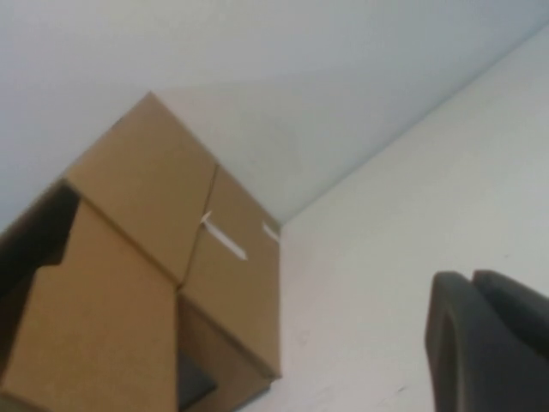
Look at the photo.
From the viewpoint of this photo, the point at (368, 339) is 49.2 cm away.
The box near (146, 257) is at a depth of 48.7 cm.
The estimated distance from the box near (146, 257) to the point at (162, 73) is 36.8 cm.
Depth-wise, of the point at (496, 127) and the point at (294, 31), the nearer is the point at (496, 127).
